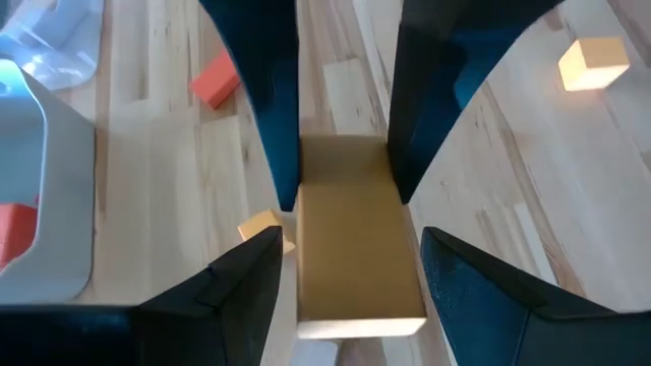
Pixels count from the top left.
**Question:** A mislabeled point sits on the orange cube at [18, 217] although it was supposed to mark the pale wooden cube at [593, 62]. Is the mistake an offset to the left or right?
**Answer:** left

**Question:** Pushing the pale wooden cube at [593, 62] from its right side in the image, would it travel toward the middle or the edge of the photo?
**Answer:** the middle

